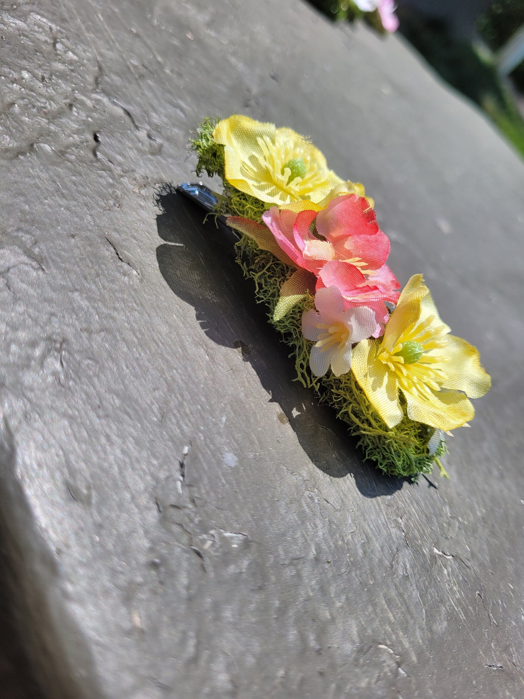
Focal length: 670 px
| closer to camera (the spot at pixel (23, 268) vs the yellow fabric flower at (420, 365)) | the spot at pixel (23, 268) |
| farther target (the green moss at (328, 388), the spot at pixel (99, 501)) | the green moss at (328, 388) |
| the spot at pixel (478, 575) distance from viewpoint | 150 mm |
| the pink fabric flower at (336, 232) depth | 140 mm |
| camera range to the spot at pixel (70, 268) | 128 mm |
